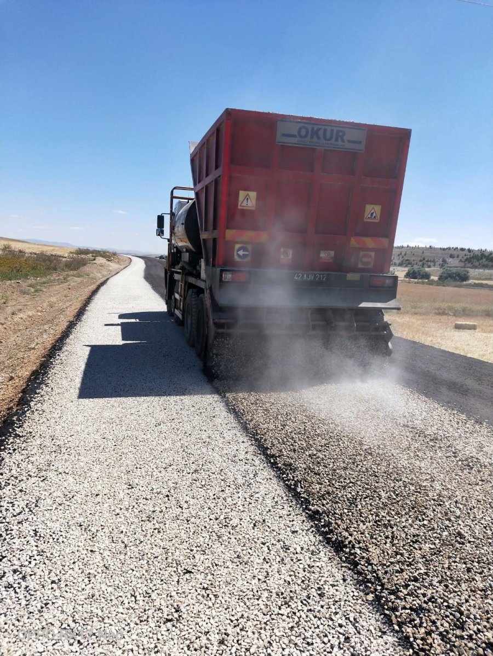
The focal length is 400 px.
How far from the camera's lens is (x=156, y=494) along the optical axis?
3.19m

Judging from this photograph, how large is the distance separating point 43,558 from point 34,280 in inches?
848

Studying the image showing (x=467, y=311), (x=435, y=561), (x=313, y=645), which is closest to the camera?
(x=313, y=645)

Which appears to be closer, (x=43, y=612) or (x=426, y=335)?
(x=43, y=612)

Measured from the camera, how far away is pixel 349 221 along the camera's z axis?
20.7ft

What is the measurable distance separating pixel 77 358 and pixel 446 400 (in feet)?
19.2

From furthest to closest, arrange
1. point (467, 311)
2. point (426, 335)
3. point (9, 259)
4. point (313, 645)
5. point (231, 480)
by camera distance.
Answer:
point (9, 259) > point (467, 311) > point (426, 335) > point (231, 480) > point (313, 645)

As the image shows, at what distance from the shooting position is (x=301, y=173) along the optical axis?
19.5 ft

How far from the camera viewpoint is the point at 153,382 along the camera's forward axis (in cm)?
591

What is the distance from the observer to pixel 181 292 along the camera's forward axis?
916cm

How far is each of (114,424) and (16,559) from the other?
78.1 inches

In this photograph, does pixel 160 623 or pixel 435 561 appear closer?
pixel 160 623

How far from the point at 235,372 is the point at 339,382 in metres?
1.64

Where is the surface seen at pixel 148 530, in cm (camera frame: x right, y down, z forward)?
(-69, 142, 278)

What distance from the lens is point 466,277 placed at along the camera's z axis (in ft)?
166

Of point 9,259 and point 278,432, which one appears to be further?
point 9,259

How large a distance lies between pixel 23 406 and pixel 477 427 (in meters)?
5.39

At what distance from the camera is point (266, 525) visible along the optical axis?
9.50 ft

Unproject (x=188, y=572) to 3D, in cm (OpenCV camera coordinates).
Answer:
(-36, 150, 245)

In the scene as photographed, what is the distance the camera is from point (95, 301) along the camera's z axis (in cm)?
1367

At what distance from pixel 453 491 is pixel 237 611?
7.21ft

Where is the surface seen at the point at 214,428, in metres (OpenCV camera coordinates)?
(-0.36, 1.12, 4.43)

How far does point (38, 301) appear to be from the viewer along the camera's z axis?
1488cm
